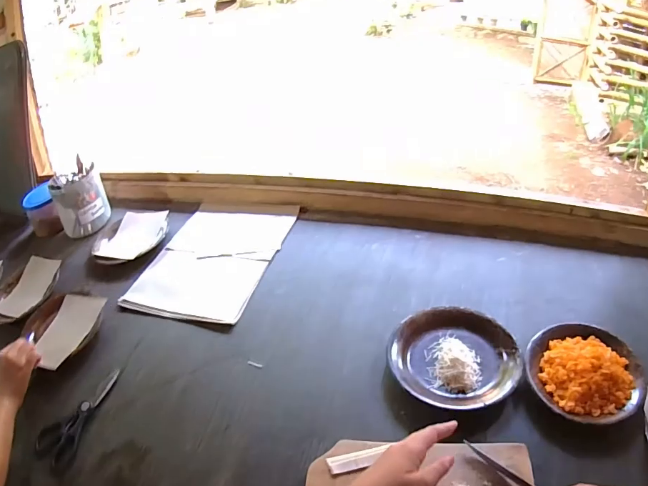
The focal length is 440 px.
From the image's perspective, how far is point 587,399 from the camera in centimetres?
48.3

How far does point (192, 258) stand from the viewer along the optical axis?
85.9 centimetres

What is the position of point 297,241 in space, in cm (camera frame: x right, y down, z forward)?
(-5.3, -0.2, 87.1)

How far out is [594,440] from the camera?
46.2 centimetres

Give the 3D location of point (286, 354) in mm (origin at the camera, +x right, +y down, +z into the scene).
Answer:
(-58, 164, 646)

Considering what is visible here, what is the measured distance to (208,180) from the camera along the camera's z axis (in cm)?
102.6

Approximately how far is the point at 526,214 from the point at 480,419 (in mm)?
498

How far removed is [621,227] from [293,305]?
0.688 m

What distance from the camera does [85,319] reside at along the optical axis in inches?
27.88

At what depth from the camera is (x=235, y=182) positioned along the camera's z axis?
39.56 inches

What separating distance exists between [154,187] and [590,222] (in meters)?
1.033

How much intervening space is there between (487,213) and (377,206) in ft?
0.763

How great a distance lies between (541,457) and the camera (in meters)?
0.465

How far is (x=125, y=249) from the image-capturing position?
0.866m

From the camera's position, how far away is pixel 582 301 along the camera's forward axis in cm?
66.1

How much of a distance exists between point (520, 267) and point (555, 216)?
173 mm

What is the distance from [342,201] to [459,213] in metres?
0.249

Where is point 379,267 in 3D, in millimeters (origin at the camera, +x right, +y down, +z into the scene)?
(99, 45, 792)
